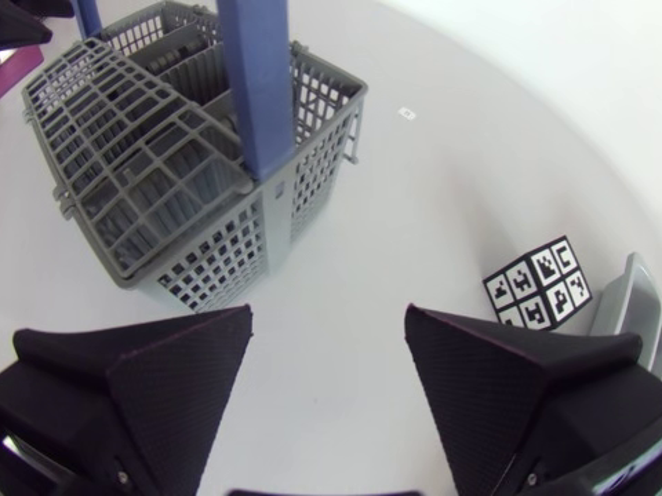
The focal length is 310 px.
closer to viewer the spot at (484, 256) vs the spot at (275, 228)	The spot at (275, 228)
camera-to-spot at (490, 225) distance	10.7 inches
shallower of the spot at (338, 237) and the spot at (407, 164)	The spot at (338, 237)
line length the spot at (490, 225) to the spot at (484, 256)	1.4 inches
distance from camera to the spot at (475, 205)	11.0 inches
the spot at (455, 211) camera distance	10.7 inches
